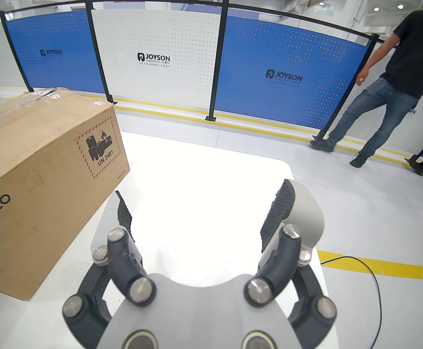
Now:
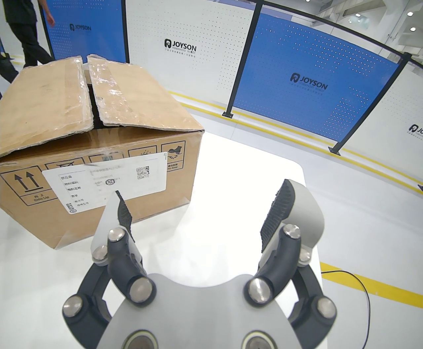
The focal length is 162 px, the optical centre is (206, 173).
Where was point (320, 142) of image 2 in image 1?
[303, 133]
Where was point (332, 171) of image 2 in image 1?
[320, 158]
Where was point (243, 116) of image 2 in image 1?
[226, 118]
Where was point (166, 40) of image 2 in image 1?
[139, 54]
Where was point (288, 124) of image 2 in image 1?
[271, 119]
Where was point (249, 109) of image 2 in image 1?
[231, 110]
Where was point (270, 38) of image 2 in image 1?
[240, 39]
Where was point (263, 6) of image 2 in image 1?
[229, 8]
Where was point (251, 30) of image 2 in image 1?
[221, 33]
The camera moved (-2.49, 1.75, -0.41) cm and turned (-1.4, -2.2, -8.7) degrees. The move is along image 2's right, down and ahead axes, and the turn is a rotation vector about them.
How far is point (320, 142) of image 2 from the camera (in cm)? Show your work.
Same point in image 1: (303, 133)
Lens distortion: small
Without the rotation = (303, 133) rotated by (1.4, 2.2, 8.7) degrees = (318, 144)
Disparity in x = 318 - 320 = -2 px, too small to triangulate
Depth ~ 206.5 cm
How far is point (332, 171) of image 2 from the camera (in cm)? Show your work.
Same point in image 1: (320, 158)
Lens distortion: too large to triangulate
Depth ~ 169.0 cm
